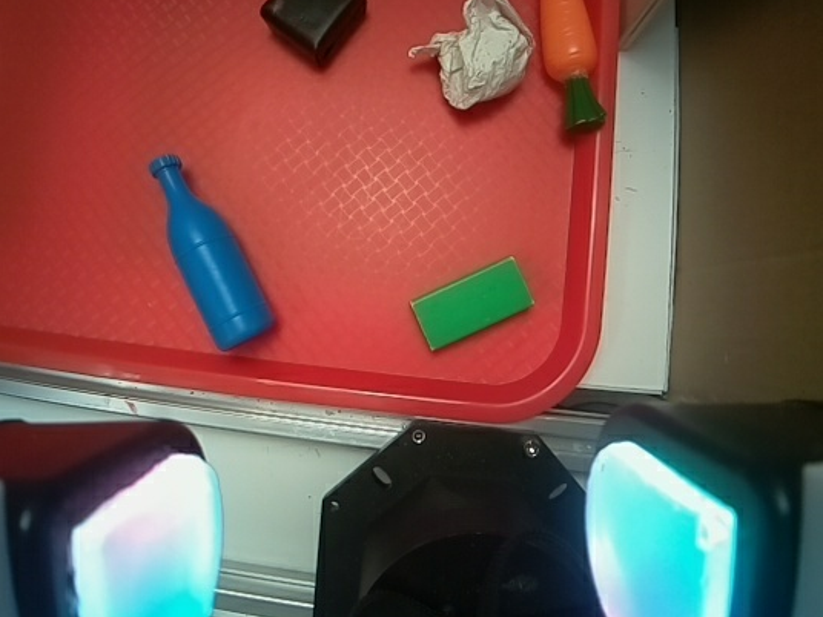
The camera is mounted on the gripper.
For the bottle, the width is 1.3 in.
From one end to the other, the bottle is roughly 4.4 in.
